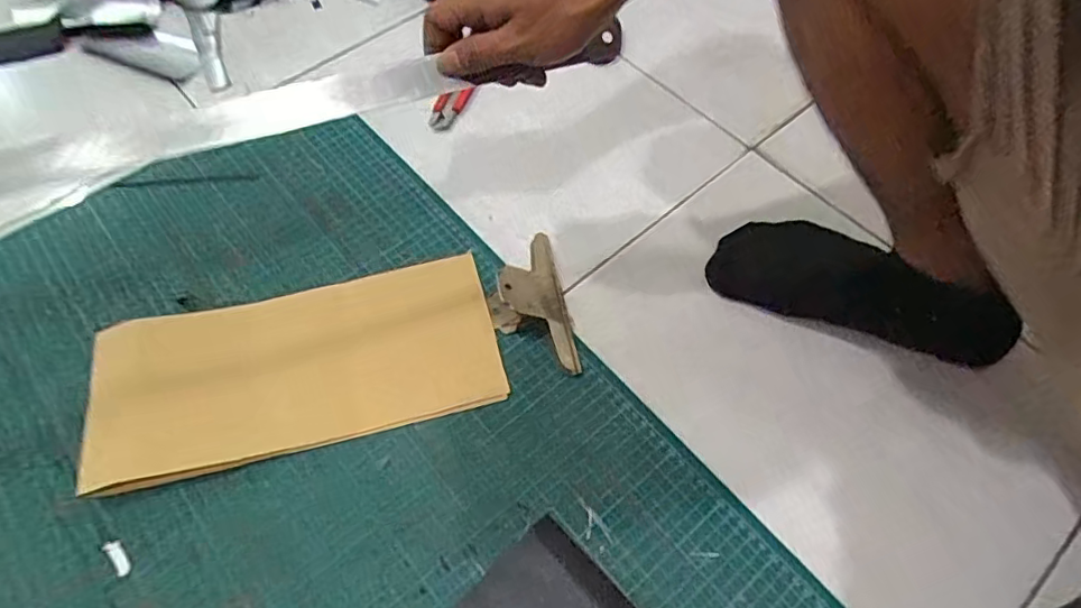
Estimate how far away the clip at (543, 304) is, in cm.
55.3
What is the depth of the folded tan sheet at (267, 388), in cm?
52.1
